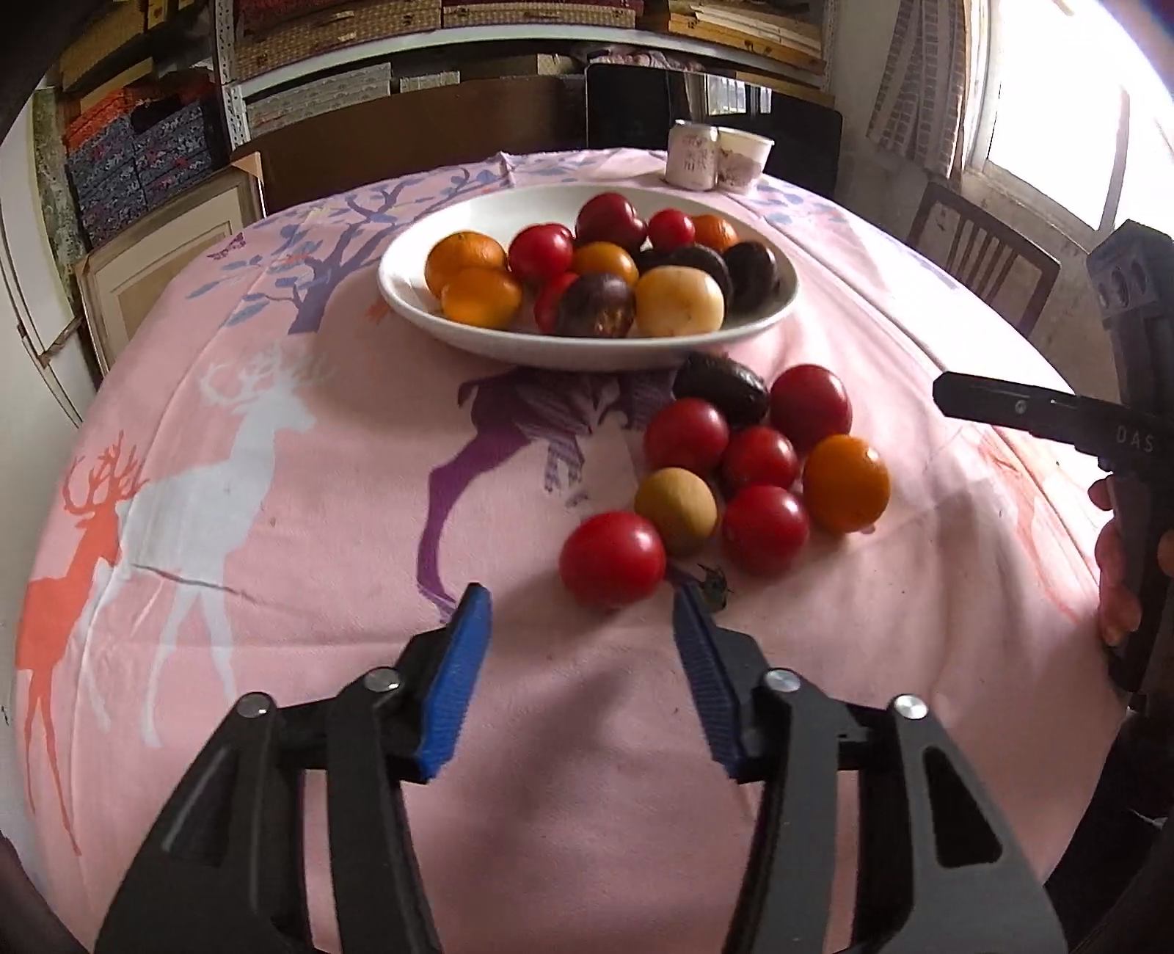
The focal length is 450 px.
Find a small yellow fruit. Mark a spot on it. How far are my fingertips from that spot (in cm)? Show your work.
Where the fingertips would meet: pixel (579, 601), depth: about 13.1 cm
Small yellow fruit: pixel (674, 498), depth: about 14.1 cm
Ahead = object depth - fingertip depth = 14.1 - 13.1 = 1.0 cm
Right of the fingertips: about 3.0 cm
Down from the fingertips: about -3.0 cm
Straight-line distance = sqrt(ahead^2 + right^2 + down^2) = sqrt(1.0^2 + 3.0^2 + (-3.0)^2) = 4.4 cm
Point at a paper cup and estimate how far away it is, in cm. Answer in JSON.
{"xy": [743, 153], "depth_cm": 42.4}
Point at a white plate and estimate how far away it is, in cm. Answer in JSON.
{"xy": [499, 213], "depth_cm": 30.5}
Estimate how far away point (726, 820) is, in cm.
9.5
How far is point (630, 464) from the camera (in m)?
0.177
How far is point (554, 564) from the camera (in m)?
0.149
